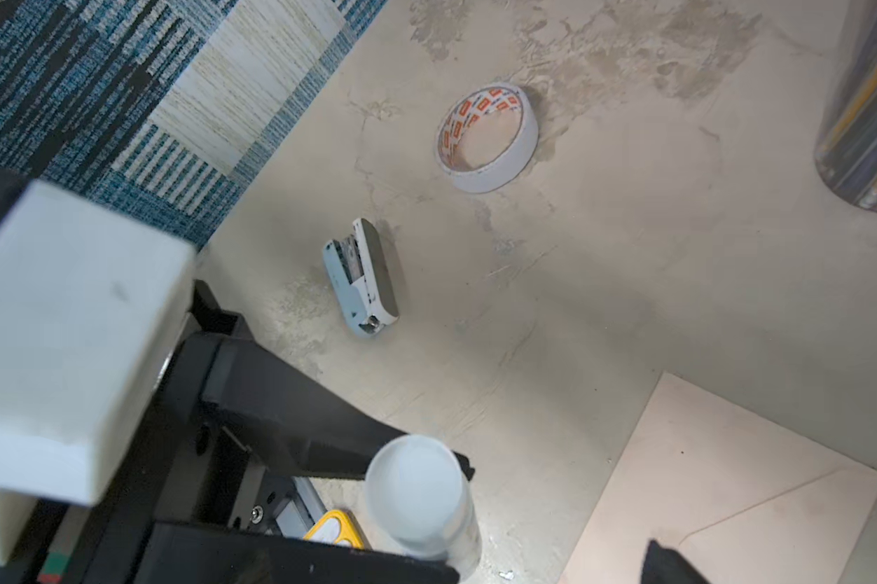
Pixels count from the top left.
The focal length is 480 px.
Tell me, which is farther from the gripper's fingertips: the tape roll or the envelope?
the tape roll

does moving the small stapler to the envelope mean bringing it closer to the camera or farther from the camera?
closer

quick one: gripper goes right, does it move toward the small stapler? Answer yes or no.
no

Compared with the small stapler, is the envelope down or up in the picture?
down

